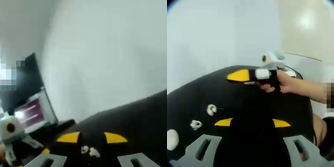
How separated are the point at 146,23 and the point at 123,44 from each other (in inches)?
7.87

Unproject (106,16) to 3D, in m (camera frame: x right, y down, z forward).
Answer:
(0.143, -0.470, 0.495)

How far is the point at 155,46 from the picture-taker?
1.070ft

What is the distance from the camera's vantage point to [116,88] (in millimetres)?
624

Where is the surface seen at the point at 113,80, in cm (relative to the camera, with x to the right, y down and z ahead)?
(21.1, -2.5, 62.5)

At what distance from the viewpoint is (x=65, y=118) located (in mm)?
1640

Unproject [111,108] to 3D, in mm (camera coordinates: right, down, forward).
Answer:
(222, 198, 679)

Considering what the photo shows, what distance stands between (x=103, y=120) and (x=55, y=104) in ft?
5.475

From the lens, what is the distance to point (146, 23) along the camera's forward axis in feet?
1.034

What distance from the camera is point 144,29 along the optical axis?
0.337 meters

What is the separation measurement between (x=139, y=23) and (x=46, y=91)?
97.51 inches

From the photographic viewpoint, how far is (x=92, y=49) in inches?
28.11

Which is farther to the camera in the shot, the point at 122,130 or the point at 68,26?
the point at 68,26

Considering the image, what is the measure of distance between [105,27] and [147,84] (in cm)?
46.5

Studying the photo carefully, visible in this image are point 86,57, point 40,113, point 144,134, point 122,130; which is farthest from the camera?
point 86,57

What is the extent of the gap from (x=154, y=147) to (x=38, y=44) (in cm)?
236.0

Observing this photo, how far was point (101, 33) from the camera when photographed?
0.586 meters

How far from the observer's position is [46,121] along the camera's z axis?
66.8 centimetres

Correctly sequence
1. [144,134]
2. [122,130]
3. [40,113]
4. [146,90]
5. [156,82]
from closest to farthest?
1. [144,134]
2. [122,130]
3. [156,82]
4. [146,90]
5. [40,113]

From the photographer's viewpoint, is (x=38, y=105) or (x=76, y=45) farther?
(x=76, y=45)

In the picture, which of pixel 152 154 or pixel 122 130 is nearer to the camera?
pixel 152 154

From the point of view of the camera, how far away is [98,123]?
445mm

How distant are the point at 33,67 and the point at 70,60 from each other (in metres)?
0.436
